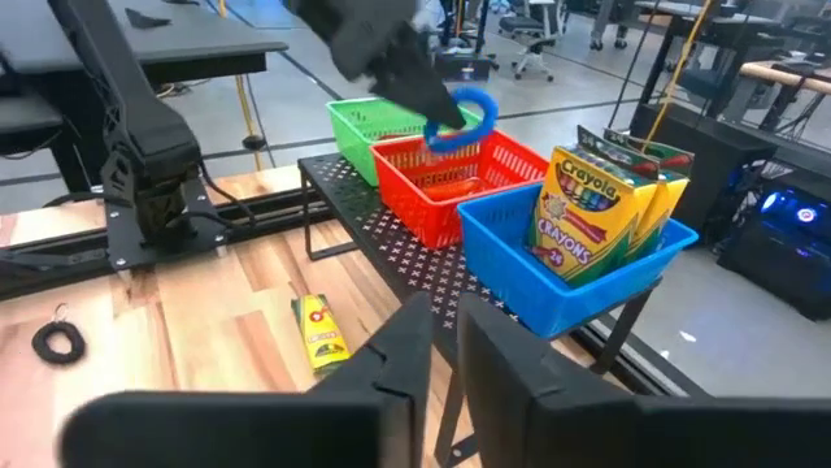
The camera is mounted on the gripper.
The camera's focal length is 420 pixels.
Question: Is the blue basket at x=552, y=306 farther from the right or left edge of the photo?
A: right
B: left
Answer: B

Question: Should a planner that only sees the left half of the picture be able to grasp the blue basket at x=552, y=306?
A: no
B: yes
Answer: A

